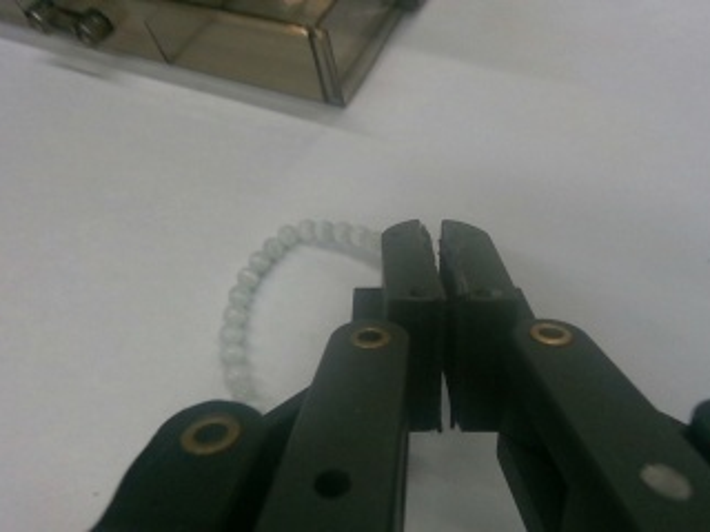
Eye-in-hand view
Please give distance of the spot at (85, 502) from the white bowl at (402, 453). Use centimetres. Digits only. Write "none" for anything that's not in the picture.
none
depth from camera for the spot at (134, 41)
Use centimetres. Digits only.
19.5
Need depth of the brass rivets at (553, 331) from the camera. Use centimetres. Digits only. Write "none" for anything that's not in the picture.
7.3
